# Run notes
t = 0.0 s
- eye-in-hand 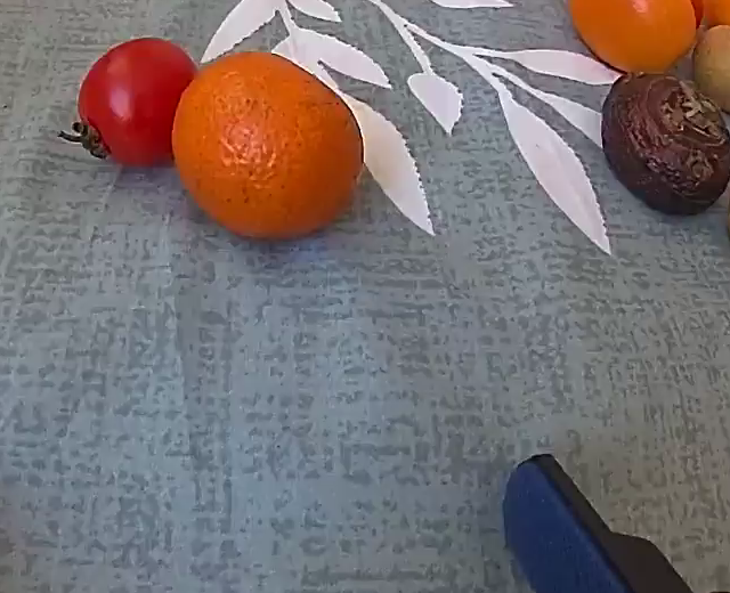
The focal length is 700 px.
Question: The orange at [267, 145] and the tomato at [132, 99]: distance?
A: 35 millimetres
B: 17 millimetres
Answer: A

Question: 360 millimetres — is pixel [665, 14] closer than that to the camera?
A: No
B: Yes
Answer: B

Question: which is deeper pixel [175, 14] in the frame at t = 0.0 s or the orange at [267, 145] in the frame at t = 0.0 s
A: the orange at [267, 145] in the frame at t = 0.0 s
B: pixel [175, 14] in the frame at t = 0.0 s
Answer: B

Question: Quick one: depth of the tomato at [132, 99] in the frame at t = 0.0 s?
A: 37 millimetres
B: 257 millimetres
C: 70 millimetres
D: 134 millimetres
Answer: D

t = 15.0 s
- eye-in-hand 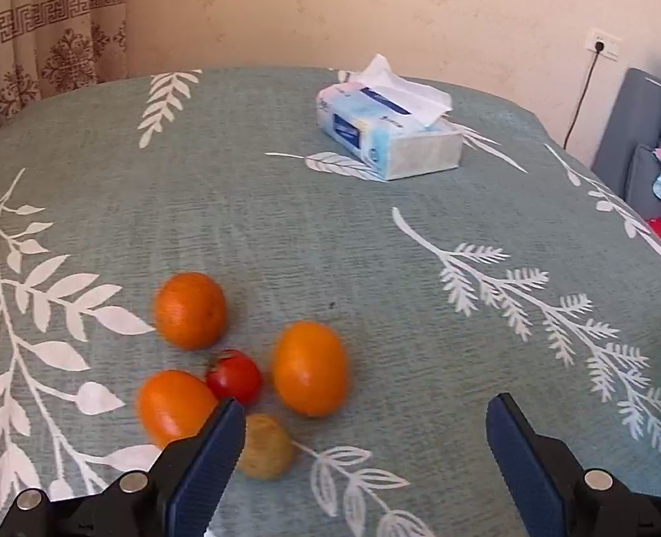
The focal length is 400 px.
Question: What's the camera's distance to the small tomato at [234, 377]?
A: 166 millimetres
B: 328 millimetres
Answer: A

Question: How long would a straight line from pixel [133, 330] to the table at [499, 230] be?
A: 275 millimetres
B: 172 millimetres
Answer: A

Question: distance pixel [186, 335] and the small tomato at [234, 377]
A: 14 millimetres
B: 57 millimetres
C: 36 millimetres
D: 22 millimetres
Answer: C

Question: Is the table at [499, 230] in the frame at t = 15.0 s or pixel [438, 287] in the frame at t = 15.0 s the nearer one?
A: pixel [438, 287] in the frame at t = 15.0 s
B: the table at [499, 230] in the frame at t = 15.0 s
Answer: A

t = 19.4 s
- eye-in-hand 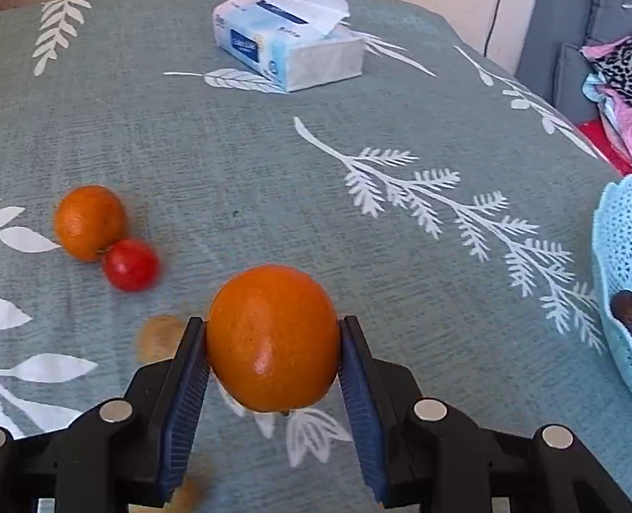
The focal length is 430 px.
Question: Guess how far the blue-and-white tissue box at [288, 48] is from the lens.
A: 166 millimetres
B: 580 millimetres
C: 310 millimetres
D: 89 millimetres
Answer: C

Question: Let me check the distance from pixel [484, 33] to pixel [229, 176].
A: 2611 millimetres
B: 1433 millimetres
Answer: B

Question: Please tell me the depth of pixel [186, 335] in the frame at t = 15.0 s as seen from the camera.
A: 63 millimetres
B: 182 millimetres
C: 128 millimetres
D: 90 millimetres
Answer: B

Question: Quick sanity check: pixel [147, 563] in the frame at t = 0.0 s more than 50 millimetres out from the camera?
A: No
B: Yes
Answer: B

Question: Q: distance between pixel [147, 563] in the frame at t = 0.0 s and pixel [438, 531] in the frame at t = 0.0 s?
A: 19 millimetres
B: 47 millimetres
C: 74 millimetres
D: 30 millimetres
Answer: B

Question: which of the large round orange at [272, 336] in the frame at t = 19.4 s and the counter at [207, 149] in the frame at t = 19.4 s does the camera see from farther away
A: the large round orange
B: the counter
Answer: B

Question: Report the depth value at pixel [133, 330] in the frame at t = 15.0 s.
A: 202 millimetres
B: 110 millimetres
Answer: A

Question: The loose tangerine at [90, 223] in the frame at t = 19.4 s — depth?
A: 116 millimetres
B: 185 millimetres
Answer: B

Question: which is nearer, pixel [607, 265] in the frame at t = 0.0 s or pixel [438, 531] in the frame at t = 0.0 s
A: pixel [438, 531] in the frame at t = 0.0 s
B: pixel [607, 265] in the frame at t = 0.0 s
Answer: A

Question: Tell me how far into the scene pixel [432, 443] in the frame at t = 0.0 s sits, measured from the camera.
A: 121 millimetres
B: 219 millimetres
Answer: A

